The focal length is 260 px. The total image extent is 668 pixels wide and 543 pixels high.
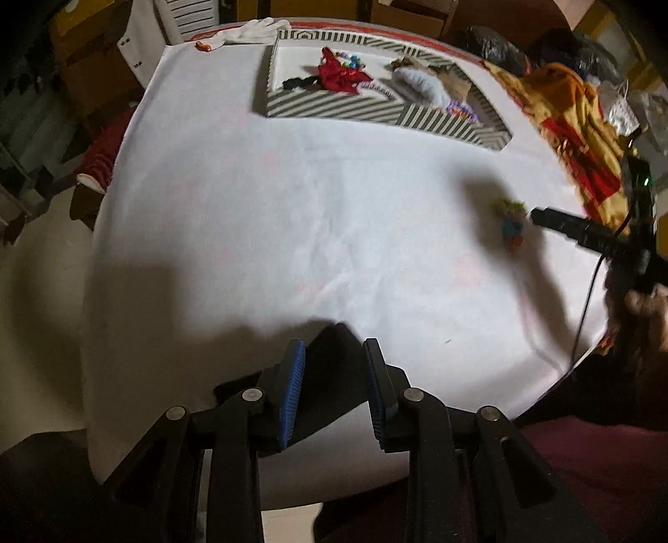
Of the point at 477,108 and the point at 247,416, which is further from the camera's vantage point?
the point at 477,108

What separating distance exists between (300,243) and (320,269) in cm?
2.6

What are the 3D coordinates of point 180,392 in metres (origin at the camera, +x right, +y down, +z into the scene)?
(-0.112, 0.082, 0.150)

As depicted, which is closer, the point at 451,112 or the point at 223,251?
the point at 223,251

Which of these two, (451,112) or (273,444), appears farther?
(451,112)

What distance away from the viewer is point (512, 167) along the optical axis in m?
0.29

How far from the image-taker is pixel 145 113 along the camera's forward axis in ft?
0.71

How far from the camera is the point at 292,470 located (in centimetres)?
14.5

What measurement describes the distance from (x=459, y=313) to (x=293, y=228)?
0.520 ft

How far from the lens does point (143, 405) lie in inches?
5.49

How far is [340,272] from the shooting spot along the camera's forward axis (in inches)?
7.71

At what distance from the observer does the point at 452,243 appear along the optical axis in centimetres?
22.4

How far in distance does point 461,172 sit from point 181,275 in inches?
12.07

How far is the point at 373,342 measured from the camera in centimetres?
11.6

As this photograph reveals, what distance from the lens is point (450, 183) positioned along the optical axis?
0.810 ft

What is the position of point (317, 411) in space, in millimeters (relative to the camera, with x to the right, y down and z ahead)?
(-11, 82, 147)

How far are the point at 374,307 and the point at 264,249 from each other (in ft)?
0.31
